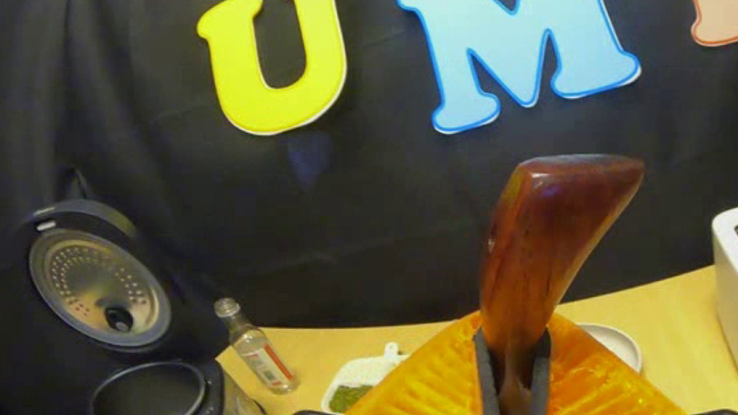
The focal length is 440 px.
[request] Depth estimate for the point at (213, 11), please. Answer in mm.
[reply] The camera is separated from the point at (213, 11) by 761mm.
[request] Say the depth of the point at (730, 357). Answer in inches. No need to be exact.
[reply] The range from the camera to the point at (730, 357) is 13in.
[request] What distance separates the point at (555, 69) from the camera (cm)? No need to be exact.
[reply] The distance from the camera to the point at (555, 69) is 61cm.
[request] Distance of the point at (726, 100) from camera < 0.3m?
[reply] Nope
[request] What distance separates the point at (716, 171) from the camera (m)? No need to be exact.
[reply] From the lens, the point at (716, 171) is about 0.57m away.
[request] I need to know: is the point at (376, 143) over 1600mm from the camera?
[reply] Nope
